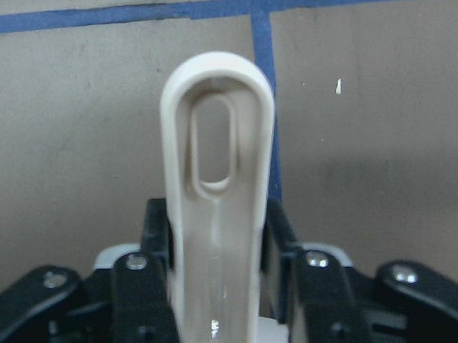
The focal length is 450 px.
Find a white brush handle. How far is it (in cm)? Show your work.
Position in the image: (215, 216)
Edge pixels: (167, 197), (265, 197)
Size in pixels = 265 - 167 = 98 px
True size ≈ 3.1 cm
Distance from the camera = focal length * true size / size in pixels = 450 * 3.1 / 98 = 14.2 cm
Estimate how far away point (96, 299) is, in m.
0.104
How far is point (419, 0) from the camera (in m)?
0.238
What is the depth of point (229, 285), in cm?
16.6
